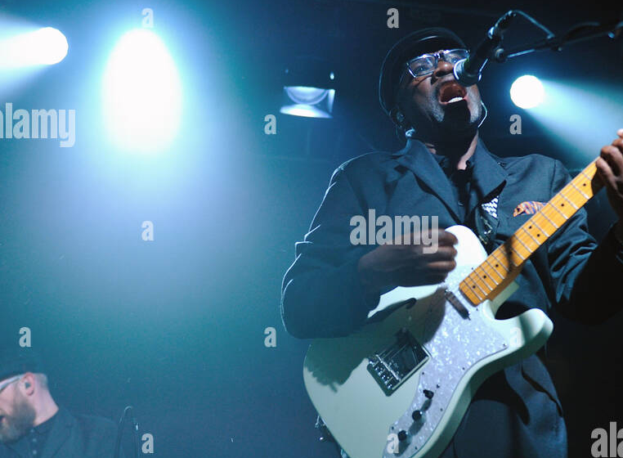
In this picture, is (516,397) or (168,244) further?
(168,244)

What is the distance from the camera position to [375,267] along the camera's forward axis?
9.32 feet

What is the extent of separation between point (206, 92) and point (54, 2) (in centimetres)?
76

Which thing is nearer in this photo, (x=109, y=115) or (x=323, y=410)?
(x=323, y=410)

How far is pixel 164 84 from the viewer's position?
3.78 m

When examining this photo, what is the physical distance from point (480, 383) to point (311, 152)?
1.56 meters

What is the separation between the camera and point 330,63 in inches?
142

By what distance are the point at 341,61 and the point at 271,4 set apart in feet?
1.33

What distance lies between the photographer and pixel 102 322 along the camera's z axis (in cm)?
401

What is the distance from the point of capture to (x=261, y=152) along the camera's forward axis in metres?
3.85

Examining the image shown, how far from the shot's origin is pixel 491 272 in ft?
8.76

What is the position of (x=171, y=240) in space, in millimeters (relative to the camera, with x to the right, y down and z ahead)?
(-637, 53, 3870)

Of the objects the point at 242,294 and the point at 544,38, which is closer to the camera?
the point at 544,38

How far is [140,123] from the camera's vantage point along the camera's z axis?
381cm

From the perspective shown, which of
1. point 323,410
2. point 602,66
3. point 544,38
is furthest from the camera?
point 602,66

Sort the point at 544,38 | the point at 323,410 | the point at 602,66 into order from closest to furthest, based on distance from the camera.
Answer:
the point at 544,38 → the point at 323,410 → the point at 602,66

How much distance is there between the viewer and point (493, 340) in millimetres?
2553

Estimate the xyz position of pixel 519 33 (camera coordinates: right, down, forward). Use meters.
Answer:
(0.91, -0.85, 3.58)

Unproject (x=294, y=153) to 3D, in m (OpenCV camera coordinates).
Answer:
(-0.07, -0.34, 3.81)

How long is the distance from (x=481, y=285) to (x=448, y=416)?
442 mm

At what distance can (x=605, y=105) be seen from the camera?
11.4ft

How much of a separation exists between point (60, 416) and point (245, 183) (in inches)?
51.5

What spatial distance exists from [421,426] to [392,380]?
20cm
